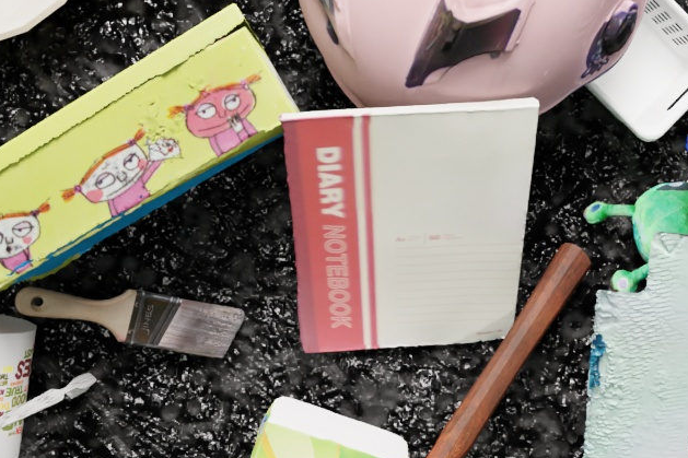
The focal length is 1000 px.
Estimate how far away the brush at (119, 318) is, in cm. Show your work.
Opposite edges: (15, 296), (235, 335)
Actual span parallel to the image plane ≈ 15.1 cm
Span in the image = sqrt((235 - 15)^2 + (335 - 296)^2) = 223 px
Distance from the camera = focal length * actual span / span in the image = 1000 * 15.1 / 223 = 67.7 cm
